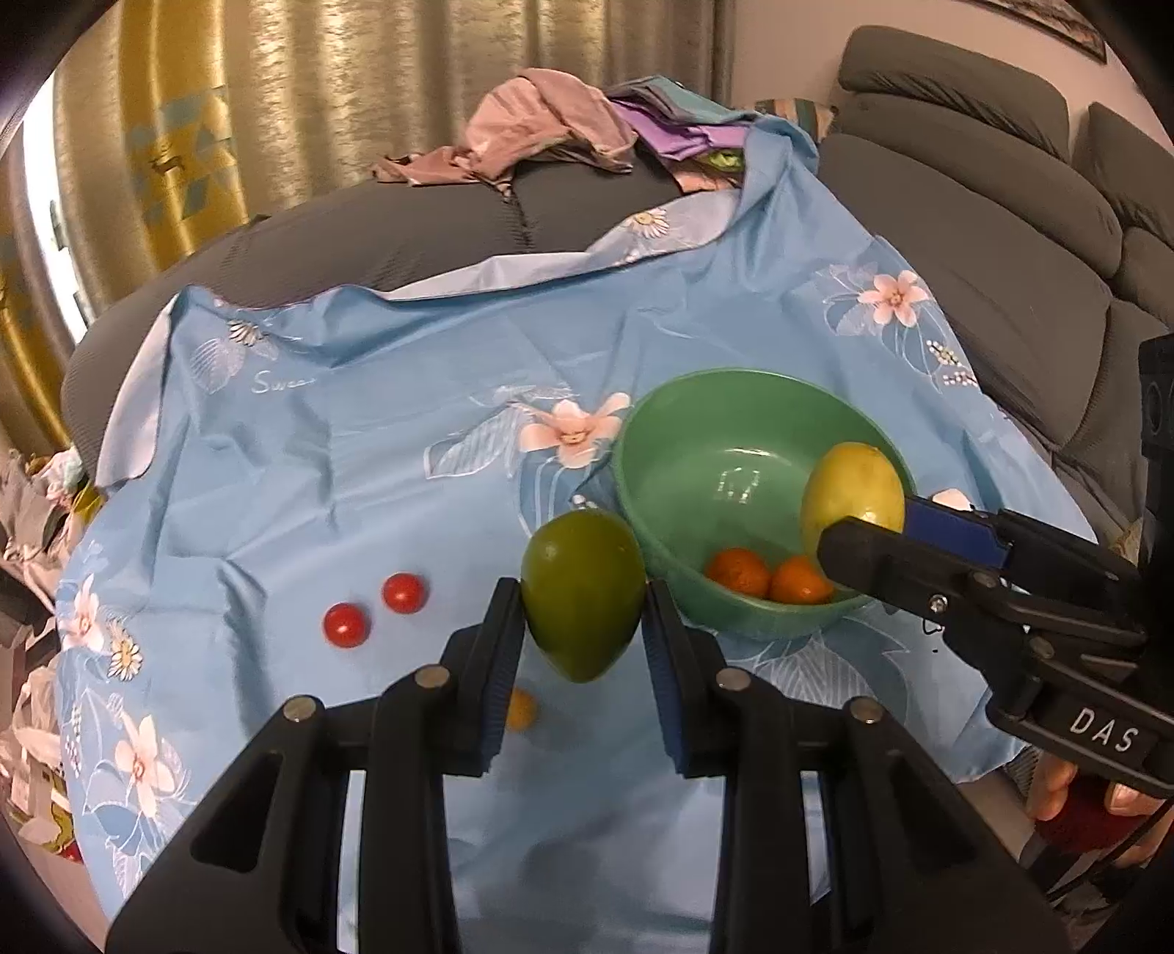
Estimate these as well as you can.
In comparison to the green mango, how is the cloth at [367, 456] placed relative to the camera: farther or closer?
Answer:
farther
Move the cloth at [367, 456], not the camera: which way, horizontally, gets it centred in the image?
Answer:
right
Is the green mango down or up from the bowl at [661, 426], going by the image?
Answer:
down
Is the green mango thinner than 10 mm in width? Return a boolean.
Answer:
False
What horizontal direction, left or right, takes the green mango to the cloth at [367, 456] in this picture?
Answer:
left
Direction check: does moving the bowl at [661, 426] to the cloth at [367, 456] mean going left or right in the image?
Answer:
left
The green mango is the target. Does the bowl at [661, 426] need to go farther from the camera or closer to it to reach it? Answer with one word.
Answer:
closer
